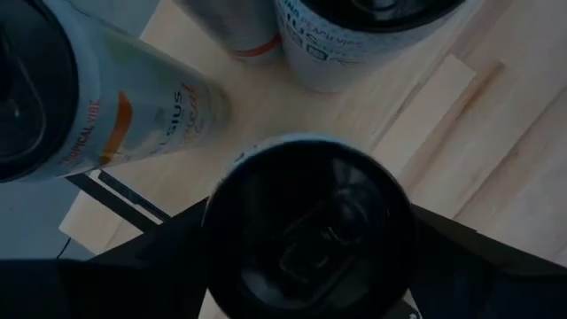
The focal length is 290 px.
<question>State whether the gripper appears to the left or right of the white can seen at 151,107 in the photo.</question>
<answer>right</answer>
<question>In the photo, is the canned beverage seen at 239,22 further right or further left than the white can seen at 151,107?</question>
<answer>right</answer>
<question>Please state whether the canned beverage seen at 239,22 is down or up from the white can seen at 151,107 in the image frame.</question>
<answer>up</answer>
